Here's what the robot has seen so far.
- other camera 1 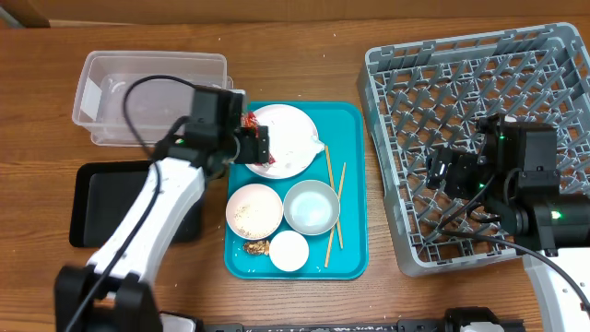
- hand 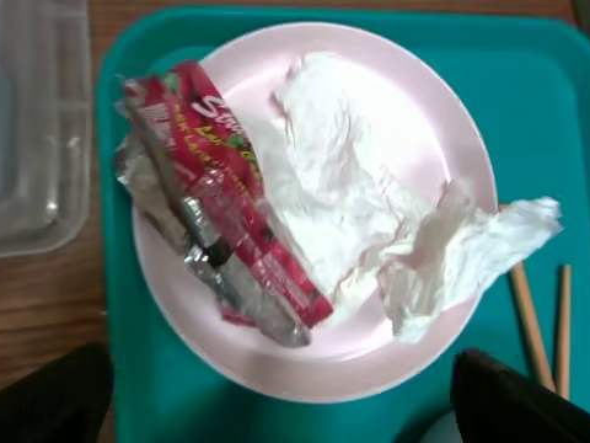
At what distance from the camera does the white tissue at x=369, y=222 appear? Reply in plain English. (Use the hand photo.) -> Measured from the camera, the white tissue at x=369, y=222 is 0.217 meters away.
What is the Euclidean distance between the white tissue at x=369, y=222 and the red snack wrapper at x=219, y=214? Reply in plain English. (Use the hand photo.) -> The actual distance between the white tissue at x=369, y=222 and the red snack wrapper at x=219, y=214 is close to 0.099 meters.
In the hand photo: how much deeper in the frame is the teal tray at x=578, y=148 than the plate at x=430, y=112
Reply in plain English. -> From the viewpoint, the teal tray at x=578, y=148 is farther than the plate at x=430, y=112 by approximately 0.044 meters.
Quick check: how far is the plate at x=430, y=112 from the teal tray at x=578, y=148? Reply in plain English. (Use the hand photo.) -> A straight line from the plate at x=430, y=112 to the teal tray at x=578, y=148 would be 0.120 meters long.
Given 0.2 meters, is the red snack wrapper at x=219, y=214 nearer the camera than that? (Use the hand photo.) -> yep
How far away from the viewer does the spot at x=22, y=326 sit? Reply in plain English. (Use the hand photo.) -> Looking through the camera, the spot at x=22, y=326 is about 0.181 meters away.
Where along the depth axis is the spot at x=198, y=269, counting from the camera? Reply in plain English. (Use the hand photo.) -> The spot at x=198, y=269 sits 0.164 meters from the camera.
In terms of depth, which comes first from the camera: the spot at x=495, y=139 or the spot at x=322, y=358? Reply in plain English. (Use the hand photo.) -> Of the spot at x=322, y=358 and the spot at x=495, y=139, the one nearer the lens is the spot at x=322, y=358.
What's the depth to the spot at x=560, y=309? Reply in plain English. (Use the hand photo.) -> Measured from the camera, the spot at x=560, y=309 is 0.247 meters away.
